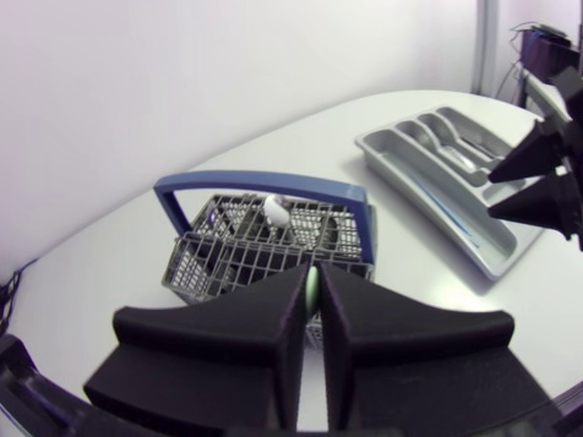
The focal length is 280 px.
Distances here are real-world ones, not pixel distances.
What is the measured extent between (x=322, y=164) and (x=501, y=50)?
45.60 inches

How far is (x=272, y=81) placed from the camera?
0.626 m

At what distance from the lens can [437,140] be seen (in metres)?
0.532

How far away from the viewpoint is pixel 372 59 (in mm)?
707

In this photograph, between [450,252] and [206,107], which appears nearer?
[450,252]

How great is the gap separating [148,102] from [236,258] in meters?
0.452

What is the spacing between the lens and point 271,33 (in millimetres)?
544

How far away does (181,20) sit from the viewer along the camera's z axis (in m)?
0.436

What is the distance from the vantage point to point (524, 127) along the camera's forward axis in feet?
1.723

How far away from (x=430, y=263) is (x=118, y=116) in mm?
665

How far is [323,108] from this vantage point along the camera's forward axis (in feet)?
2.441

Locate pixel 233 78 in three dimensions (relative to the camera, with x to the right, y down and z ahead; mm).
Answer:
(-141, -320, 577)

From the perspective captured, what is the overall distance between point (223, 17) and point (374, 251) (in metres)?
0.563

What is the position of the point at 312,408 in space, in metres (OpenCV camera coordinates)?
(0.020, 0.223, 0.270)

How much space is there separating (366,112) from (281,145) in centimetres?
25.5

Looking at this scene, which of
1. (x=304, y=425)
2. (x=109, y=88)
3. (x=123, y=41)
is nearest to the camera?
(x=304, y=425)

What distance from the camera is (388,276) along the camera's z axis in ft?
1.206

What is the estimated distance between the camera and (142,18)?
0.393 metres

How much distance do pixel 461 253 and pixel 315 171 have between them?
12.53 inches

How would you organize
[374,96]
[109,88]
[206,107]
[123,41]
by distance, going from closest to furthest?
[123,41], [109,88], [206,107], [374,96]

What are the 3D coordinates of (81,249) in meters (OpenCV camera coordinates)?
(-0.516, 0.085, 0.536)

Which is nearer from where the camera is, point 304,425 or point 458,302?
point 304,425

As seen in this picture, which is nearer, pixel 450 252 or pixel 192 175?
pixel 192 175
